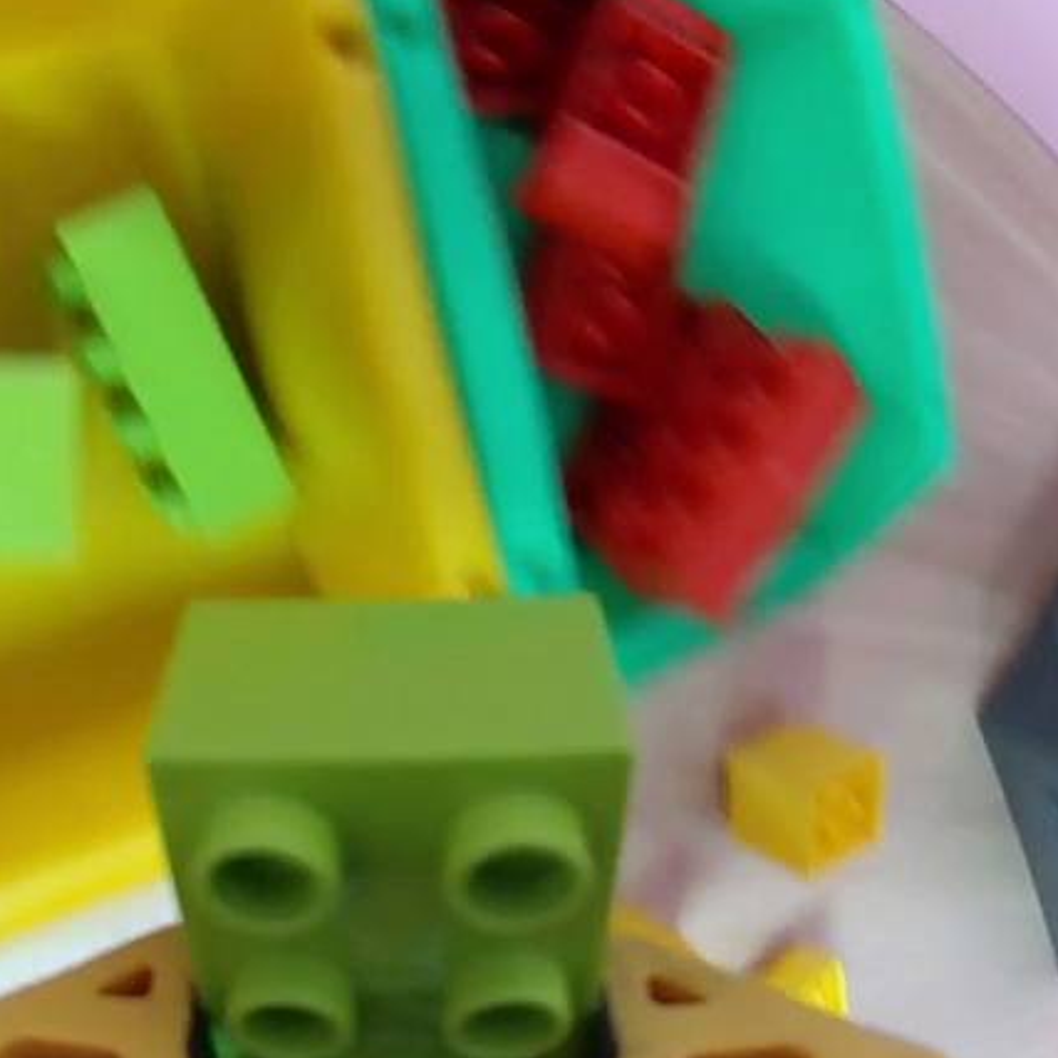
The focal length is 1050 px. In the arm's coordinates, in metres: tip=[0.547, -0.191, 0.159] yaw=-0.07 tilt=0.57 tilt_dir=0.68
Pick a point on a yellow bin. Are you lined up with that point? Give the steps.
Yellow bin: at (40, 50)
Going straight down, the gripper lands at: (420, 975)
Error right in the picture ≈ -0.018 m
Error up in the picture ≈ 0.120 m
Picture right, in the arm's axes = (cos(yaw), sin(yaw)) = (cos(-0.07), sin(-0.07)) = (0.998, -0.070)
Picture up, in the arm's axes = (-sin(yaw), cos(yaw)) = (0.070, 0.998)
Move = error right × picture right + error up × picture up = -0.018 × (0.998, -0.070) + 0.120 × (0.070, 0.998) = (-0.010, 0.121) m
New position = tip + move = (0.547, -0.191) + (-0.010, 0.121) = (0.537, -0.070) m
Distance to move = √((-0.010)² + 0.121²) = 0.121 m
Lined up (within 0.02 m)? 0.121 ≥ 0.02, so no
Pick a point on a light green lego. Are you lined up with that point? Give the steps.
Light green lego: at (125, 281)
Going straight down, the gripper lands at: (420, 975)
Error right in the picture ≈ -0.003 m
Error up in the picture ≈ 0.071 m
Picture right, in the arm's axes = (cos(yaw), sin(yaw)) = (cos(-0.07), sin(-0.07)) = (0.998, -0.070)
Picture up, in the arm's axes = (-sin(yaw), cos(yaw)) = (0.070, 0.998)
Move = error right × picture right + error up × picture up = -0.003 × (0.998, -0.070) + 0.071 × (0.070, 0.998) = (0.002, 0.071) m
New position = tip + move = (0.547, -0.191) + (0.002, 0.071) = (0.549, -0.120) m
Distance to move = √(0.002² + 0.071²) = 0.071 m
Lined up (within 0.02 m)? 0.071 ≥ 0.02, so no
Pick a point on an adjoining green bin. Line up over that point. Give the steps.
Adjoining green bin: at (806, 234)
Going straight down, the gripper lands at: (420, 975)
Error right in the picture ≈ 0.145 m
Error up in the picture ≈ 0.087 m
Picture right, in the arm's axes = (cos(yaw), sin(yaw)) = (cos(-0.07), sin(-0.07)) = (0.998, -0.070)
Picture up, in the arm's axes = (-sin(yaw), cos(yaw)) = (0.070, 0.998)
Move = error right × picture right + error up × picture up = 0.145 × (0.998, -0.070) + 0.087 × (0.070, 0.998) = (0.151, 0.077) m
New position = tip + move = (0.547, -0.191) + (0.151, 0.077) = (0.698, -0.114) m
Distance to move = √(0.151² + 0.077²) = 0.169 m
Already lined up (within 0.02 m)? 0.169 ≥ 0.02, so no
